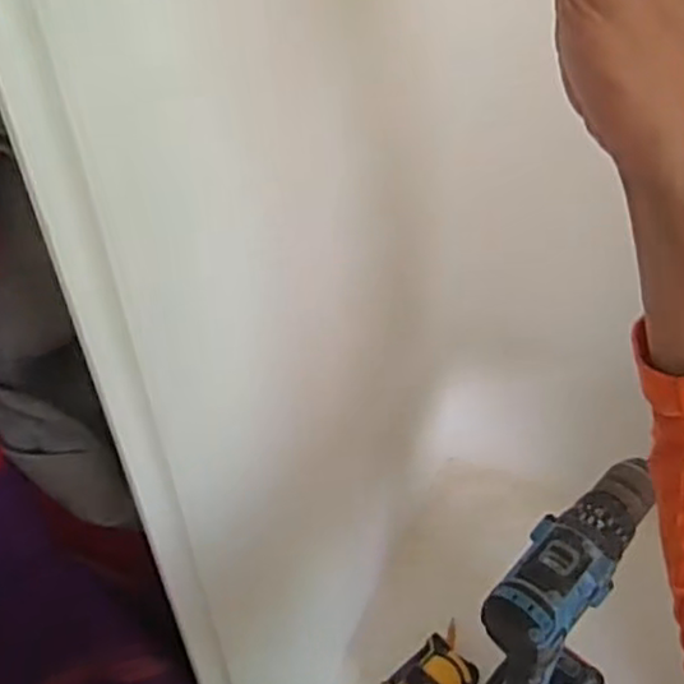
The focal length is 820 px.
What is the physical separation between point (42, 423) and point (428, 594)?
47.6 cm

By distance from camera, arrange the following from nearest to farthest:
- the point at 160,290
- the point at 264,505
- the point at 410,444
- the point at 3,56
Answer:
1. the point at 3,56
2. the point at 160,290
3. the point at 264,505
4. the point at 410,444

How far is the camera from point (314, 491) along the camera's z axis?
602 millimetres

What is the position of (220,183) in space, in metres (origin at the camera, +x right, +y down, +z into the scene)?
(-0.058, -0.076, 0.394)

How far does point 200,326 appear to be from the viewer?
0.41 metres

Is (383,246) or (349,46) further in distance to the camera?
(383,246)

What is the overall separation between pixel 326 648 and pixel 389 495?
0.489ft

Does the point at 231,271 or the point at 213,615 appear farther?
the point at 213,615

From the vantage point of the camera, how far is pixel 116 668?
0.56m

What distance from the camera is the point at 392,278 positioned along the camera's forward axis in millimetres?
641

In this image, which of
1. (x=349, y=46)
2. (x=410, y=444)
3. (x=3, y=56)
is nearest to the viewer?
(x=3, y=56)

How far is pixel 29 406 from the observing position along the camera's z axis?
0.49m

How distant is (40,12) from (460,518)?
73.5 centimetres

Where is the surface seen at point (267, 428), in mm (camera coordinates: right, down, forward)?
(-46, 53, 513)

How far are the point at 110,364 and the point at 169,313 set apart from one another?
35 mm

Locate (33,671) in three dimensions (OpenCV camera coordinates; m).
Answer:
(-0.215, 0.231, 0.596)

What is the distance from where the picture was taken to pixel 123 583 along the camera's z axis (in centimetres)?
52.4

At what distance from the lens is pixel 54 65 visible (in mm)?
282

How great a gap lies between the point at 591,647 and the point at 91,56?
0.65 m

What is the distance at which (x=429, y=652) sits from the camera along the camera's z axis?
76.4 centimetres

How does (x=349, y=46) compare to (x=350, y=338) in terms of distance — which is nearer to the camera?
(x=349, y=46)

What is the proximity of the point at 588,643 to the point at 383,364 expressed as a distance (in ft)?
1.05

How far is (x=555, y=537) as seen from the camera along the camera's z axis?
1.834ft
